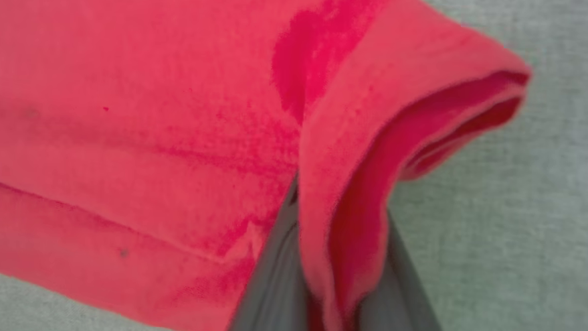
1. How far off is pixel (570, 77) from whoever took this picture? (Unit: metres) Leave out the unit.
0.086
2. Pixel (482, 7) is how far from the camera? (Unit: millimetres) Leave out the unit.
91
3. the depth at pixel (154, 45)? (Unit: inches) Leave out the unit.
4.8
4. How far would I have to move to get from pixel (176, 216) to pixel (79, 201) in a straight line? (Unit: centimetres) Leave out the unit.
4.7
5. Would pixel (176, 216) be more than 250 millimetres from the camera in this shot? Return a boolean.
False
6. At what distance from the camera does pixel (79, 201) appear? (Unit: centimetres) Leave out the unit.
14.3
